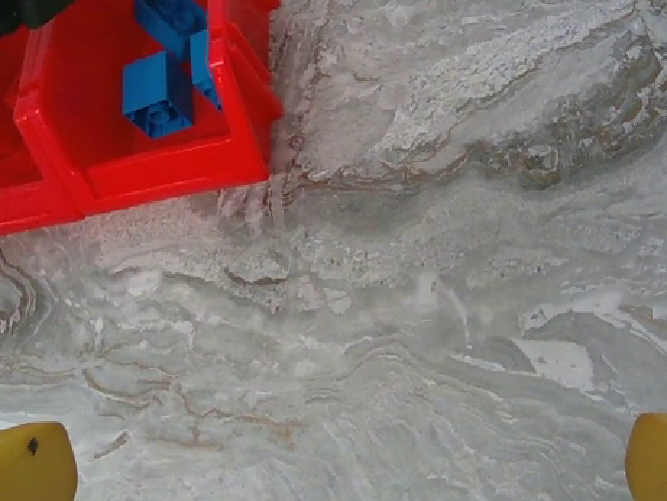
Query: What's the camera's distance to the point at (209, 230) in meters?
Result: 0.338 metres
Query: Of the two, the point at (207, 125) and the point at (635, 332), which one is farther back?
Result: the point at (207, 125)
Query: how far away is the point at (15, 330) from the camera in this shot
(in meters)
Result: 0.364 metres
Query: Between the point at (207, 125) and the point at (52, 343), how far is it in meters?
Result: 0.166 metres
Query: Order the point at (52, 343) and the point at (466, 154) by distance to the camera: which is closest?
Result: the point at (466, 154)
Query: How far from the camera would you say the point at (604, 103) is in meters?
Result: 0.281 metres
